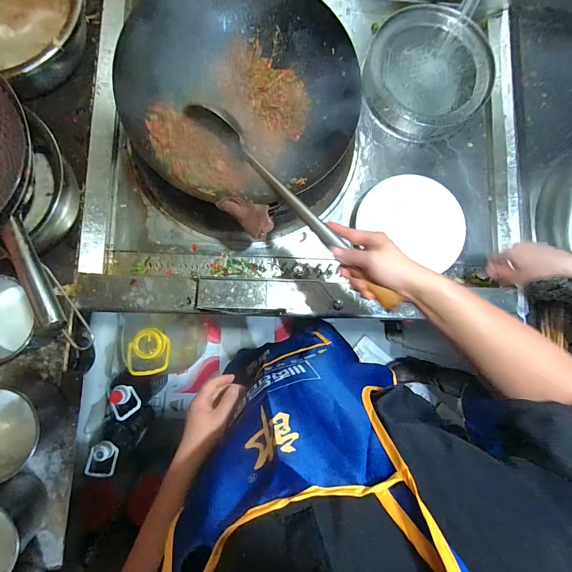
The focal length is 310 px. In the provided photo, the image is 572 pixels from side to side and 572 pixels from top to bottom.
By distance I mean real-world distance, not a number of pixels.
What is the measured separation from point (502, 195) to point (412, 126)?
27.2cm

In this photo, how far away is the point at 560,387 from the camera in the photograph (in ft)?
1.177

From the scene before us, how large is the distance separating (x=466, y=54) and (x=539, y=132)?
31.0cm

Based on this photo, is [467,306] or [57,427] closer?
[467,306]

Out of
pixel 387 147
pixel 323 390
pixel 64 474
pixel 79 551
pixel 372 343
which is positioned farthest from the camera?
pixel 372 343

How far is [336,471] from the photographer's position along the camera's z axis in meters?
0.268

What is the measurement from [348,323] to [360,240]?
106.8 cm

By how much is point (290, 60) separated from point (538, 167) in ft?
2.247

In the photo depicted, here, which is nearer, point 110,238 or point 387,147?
point 110,238

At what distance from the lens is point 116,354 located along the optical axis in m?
1.275

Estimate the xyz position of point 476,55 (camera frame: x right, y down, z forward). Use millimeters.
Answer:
(447, -545, 722)

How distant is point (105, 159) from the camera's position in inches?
26.95

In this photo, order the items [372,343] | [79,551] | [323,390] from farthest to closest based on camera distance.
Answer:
[372,343] → [79,551] → [323,390]

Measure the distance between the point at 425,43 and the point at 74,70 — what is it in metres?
0.797

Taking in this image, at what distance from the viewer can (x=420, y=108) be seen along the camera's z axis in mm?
721

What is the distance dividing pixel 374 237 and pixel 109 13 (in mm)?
819

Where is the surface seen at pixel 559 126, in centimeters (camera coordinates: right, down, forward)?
(72.2, -42.3, 81.9)

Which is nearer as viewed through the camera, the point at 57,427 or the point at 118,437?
the point at 57,427

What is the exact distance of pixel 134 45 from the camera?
541 mm

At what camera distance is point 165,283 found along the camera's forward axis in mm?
654

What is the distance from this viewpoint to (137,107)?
0.565m

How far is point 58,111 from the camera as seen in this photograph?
0.649 meters

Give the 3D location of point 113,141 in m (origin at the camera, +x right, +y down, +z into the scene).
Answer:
(-0.402, -0.336, 0.696)
